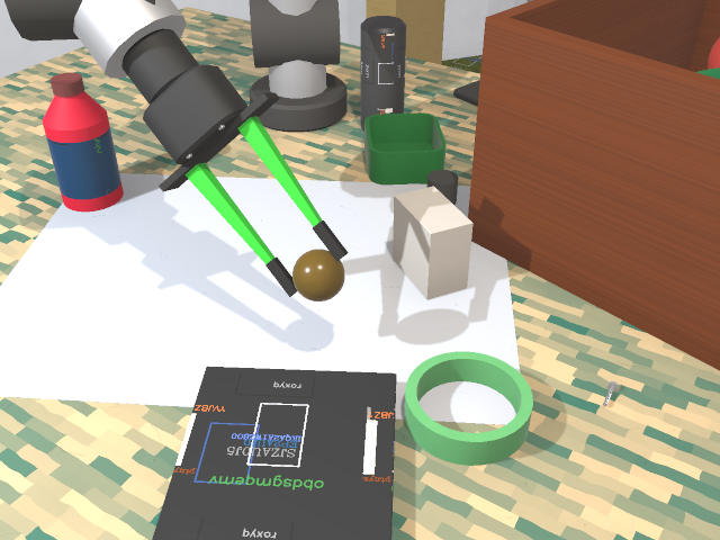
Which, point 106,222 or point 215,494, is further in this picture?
point 106,222

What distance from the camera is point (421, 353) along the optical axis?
2.127 feet

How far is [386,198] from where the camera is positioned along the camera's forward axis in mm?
850

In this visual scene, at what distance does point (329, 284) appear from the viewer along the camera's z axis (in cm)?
58.2

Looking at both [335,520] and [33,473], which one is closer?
[335,520]

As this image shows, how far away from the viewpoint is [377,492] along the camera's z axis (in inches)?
20.36

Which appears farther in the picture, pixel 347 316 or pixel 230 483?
pixel 347 316

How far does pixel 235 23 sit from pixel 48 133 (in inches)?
23.76

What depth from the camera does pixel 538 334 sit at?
0.668 metres

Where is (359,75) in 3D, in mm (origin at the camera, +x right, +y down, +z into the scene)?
(-1, -276, 1127)

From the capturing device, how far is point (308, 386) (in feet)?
1.959

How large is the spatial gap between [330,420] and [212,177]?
204mm

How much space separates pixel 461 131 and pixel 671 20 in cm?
26.3

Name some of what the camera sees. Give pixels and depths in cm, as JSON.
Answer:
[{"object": "ball", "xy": [318, 276], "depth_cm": 57.9}, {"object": "bottle", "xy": [81, 146], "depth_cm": 78.8}, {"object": "box", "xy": [431, 242], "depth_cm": 67.0}, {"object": "can", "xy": [383, 65], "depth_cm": 91.3}]

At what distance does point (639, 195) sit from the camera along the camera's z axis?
61.9 cm

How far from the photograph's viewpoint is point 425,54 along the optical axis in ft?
8.306

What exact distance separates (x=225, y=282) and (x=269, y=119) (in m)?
0.318

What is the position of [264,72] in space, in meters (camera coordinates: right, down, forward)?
(-0.137, -0.284, 1.139)
